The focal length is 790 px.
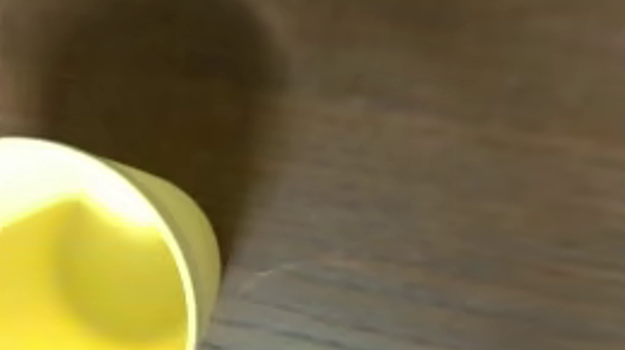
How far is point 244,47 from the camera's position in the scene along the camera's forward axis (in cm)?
24.6

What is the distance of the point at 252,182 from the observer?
24.6 cm

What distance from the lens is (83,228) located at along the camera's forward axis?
0.818ft

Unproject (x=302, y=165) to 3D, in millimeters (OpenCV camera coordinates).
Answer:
(-3, -3, 245)

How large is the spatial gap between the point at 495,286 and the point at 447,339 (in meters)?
0.022

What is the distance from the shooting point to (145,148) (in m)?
0.248

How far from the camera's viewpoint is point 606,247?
0.238 meters

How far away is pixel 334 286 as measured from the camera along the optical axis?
245mm

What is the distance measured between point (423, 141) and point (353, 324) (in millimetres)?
61

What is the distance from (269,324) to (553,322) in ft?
0.290

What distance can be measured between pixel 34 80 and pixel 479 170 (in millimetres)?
143

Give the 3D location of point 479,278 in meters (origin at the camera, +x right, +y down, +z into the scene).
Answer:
(0.052, 0.032, 0.242)

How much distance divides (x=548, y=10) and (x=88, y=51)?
143 millimetres

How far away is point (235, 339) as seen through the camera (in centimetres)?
24.8

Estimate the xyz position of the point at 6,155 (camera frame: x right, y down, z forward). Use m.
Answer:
(-0.070, -0.004, 0.180)

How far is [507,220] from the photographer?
0.789 feet

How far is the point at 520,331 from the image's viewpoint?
9.48 inches

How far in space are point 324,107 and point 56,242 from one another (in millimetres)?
94
